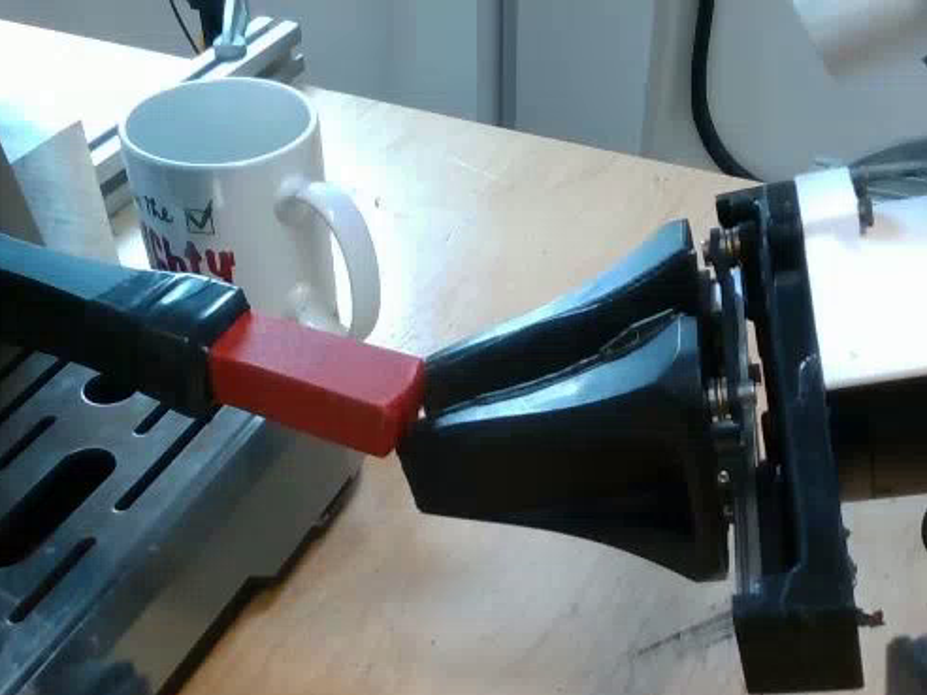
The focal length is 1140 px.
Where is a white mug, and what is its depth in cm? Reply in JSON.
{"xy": [232, 189], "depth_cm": 45.2}
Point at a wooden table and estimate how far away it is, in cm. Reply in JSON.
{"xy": [496, 660], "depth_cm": 39.0}
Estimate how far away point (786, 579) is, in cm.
18.7
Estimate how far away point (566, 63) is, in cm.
134.2
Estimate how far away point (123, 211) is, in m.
0.601
